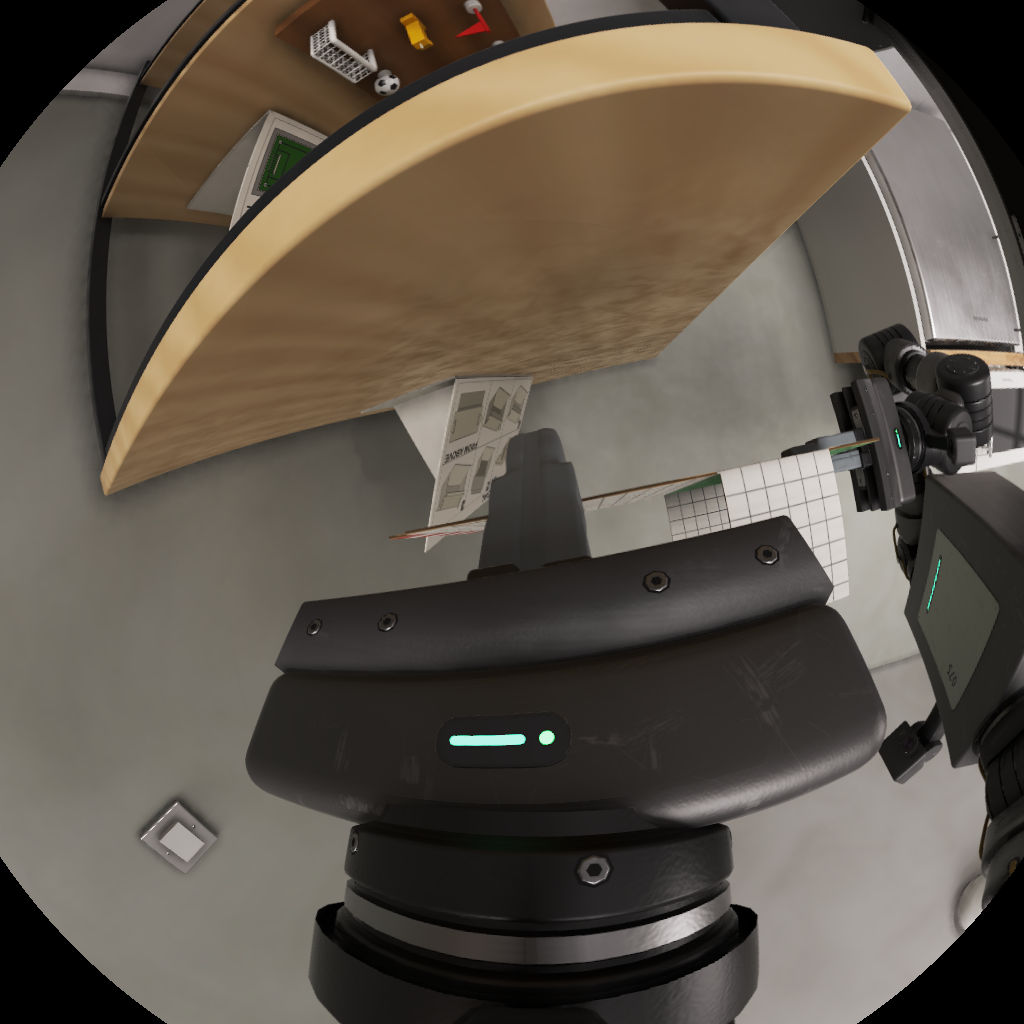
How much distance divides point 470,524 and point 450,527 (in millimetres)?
12

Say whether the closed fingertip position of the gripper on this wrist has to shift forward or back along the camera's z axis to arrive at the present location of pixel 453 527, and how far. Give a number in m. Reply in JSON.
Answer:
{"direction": "forward", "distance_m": 0.060}

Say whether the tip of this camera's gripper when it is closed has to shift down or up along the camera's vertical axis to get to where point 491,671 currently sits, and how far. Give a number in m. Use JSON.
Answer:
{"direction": "down", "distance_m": 0.050}

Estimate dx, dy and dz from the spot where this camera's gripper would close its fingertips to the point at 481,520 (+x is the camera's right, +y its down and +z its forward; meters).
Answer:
(-0.026, 0.029, 0.042)

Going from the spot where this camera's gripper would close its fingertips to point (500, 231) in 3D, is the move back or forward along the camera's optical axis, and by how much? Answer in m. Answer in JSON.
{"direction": "back", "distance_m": 0.043}

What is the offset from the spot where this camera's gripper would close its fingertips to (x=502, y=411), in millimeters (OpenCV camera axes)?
(-30, -185, 607)

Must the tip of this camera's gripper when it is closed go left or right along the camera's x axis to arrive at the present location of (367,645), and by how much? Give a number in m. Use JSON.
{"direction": "left", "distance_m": 0.038}

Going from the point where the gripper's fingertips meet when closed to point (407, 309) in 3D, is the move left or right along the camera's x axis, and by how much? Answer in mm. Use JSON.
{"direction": "left", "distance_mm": 65}

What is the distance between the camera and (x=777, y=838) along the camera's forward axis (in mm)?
811

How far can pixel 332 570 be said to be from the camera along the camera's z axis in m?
0.582

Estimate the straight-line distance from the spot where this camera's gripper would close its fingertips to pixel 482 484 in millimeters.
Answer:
666

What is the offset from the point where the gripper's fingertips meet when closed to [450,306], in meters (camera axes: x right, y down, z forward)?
(-0.045, -0.091, 0.035)

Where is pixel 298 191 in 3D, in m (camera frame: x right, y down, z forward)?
(-0.061, -0.092, 0.065)

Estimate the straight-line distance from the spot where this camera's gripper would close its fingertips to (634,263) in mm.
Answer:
129

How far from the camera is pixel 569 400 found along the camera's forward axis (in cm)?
143.9

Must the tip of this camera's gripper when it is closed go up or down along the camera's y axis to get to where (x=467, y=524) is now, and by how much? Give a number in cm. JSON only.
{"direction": "down", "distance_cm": 3.1}

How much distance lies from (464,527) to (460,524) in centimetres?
3.8

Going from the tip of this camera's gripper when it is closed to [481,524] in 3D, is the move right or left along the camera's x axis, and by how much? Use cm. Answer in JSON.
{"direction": "left", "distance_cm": 3.0}

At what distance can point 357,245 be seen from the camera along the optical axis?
89mm
